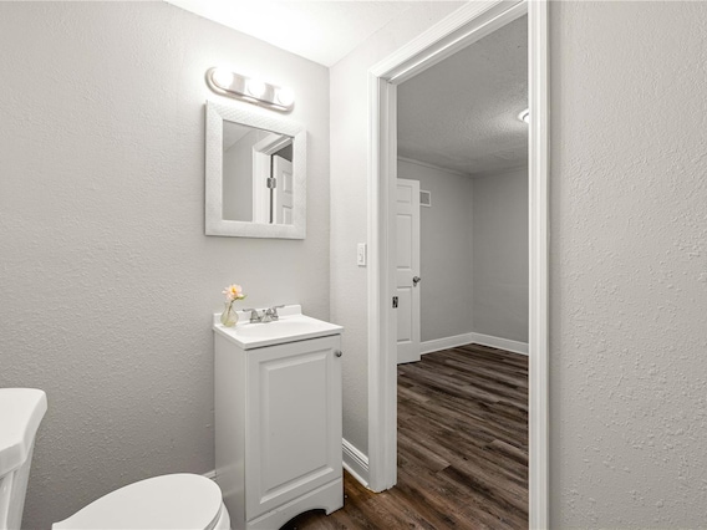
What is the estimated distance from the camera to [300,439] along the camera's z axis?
1545 millimetres

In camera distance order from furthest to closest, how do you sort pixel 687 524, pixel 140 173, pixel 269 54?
pixel 269 54 → pixel 140 173 → pixel 687 524

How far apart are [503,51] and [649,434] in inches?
78.1

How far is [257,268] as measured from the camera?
1.88 metres

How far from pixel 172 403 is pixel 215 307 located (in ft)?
1.57

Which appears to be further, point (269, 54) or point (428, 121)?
point (428, 121)

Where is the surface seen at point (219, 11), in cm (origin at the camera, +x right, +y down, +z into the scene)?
(-64, -121, 168)

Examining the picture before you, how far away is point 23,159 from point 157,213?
18.8 inches

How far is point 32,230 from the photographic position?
1.33 metres

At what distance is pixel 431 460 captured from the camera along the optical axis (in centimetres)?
204

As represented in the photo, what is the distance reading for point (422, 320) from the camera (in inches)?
173

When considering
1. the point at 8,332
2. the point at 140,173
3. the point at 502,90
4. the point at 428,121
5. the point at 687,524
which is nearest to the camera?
the point at 687,524

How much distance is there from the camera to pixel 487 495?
1731 millimetres

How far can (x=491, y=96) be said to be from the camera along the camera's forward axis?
2.57 metres

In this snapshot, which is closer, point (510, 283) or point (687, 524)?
point (687, 524)

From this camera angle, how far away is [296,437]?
153 cm

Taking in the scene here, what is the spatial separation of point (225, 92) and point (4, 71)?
32.2 inches

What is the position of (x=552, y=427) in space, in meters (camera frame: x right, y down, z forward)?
(0.62, 0.51, 1.11)

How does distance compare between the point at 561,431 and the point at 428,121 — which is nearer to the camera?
the point at 561,431

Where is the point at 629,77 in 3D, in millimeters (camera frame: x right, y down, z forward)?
(735, -500, 950)

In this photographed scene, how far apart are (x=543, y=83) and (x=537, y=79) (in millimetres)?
31

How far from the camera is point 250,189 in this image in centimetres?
186

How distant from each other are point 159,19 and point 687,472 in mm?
2475
